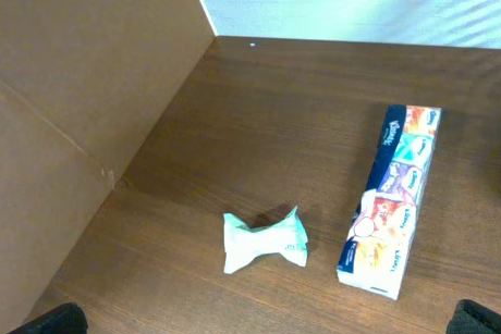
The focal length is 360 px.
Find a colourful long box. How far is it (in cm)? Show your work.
Position in the image: (370, 268)
Edge pixels: (365, 191), (419, 205)
Size in pixels = sqrt((419 - 365)^2 + (205 - 191)^2) = 56 px
True size ≈ 6.7 cm
Distance from the camera = focal length * true size / size in pixels = 360 * 6.7 / 56 = 43.1 cm
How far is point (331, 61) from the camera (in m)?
0.68
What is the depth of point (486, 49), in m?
0.60
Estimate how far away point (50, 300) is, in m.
0.57
